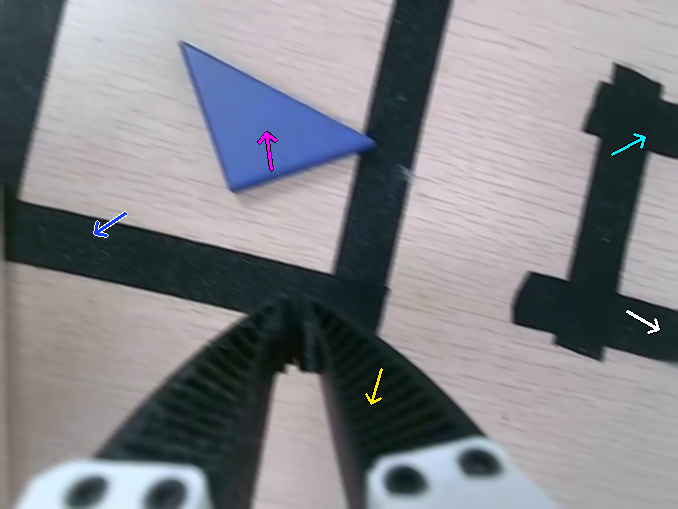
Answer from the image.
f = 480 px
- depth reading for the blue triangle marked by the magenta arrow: 147 mm
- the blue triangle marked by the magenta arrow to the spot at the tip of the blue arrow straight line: 62 mm
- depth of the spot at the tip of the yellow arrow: 92 mm
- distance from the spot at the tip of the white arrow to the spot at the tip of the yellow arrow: 130 mm
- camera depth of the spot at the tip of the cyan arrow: 167 mm
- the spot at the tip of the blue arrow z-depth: 151 mm
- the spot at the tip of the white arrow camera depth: 167 mm
